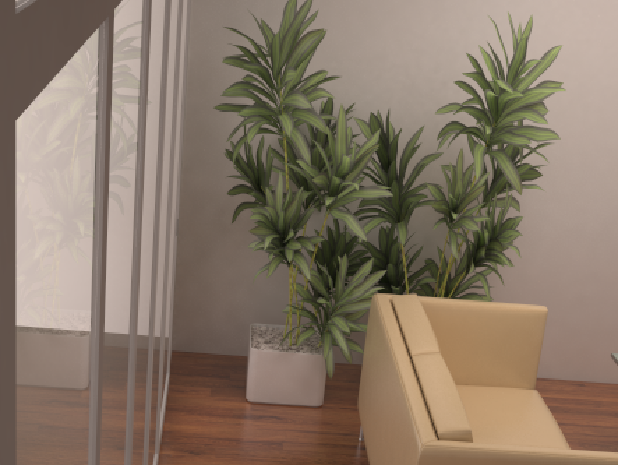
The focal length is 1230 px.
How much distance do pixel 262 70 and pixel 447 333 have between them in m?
1.55

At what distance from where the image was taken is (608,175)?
714 centimetres

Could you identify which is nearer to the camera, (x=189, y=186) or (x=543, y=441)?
(x=543, y=441)

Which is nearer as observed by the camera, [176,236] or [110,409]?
[110,409]

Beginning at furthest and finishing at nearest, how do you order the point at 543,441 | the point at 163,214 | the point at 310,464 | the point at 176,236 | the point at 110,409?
1. the point at 176,236
2. the point at 310,464
3. the point at 543,441
4. the point at 163,214
5. the point at 110,409

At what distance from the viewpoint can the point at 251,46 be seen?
685 centimetres

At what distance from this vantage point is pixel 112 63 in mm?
2217

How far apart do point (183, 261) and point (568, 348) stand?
92.0 inches

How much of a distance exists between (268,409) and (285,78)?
1.73 m

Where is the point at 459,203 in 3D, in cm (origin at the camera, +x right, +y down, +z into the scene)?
(74, -14, 627)

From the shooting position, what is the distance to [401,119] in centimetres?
700

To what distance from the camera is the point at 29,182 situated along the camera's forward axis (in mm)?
1377

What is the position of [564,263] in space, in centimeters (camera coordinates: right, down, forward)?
(147, 19, 726)

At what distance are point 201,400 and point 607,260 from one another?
2496 millimetres

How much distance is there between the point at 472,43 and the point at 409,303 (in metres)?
1.72

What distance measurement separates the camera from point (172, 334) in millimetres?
7124

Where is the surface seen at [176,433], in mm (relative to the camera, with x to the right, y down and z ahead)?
(-671, 1009, 6171)

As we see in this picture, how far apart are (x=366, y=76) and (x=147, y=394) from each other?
303cm

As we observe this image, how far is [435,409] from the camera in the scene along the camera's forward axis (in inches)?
185

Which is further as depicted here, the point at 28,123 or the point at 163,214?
the point at 163,214

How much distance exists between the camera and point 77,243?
6.16 ft

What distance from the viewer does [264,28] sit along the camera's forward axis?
6.33 m

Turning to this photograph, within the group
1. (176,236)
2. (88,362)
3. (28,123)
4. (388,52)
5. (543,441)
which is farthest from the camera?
(388,52)
